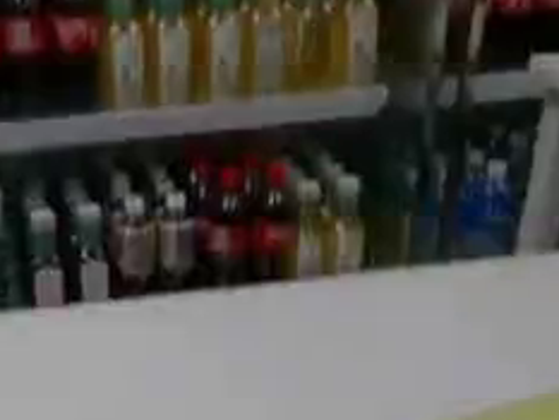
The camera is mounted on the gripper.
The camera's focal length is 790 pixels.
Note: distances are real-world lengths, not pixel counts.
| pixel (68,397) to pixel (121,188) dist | 0.92 m |
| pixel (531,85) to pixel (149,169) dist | 0.60 m |
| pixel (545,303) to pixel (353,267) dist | 0.86 m |
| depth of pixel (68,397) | 0.40 m |
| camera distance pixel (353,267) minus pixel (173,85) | 0.18 m |
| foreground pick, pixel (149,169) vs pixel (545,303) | pixel (545,303) |
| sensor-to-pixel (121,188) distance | 1.29 m |
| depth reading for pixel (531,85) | 1.31 m |
